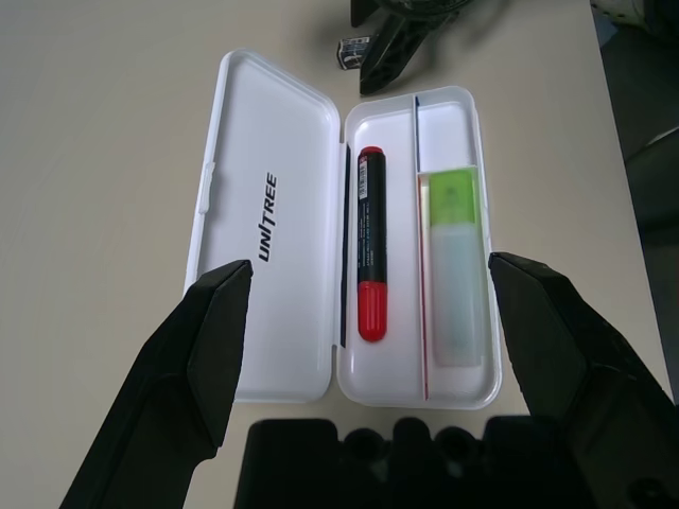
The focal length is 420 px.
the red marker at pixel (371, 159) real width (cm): 1.6
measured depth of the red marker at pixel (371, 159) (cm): 26.8
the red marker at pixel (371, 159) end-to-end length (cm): 12.4
